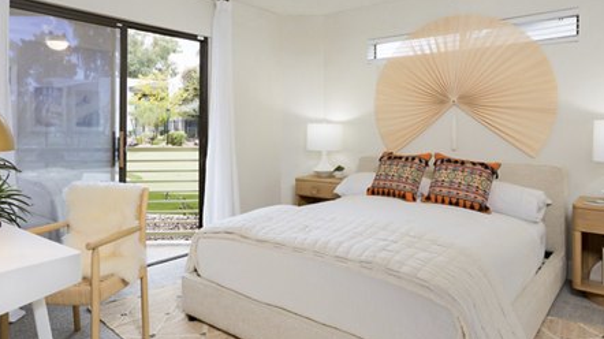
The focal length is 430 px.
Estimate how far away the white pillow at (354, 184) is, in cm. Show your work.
Endpoints: (334, 192), (375, 173)
True span ≈ 41.7 cm
Span in pixels = √((375 - 334)² + (192 - 173)²) = 45 px
Distance from the camera = focal length · true span / span in pixels = 430 · 41.7 / 45 = 398.5 cm
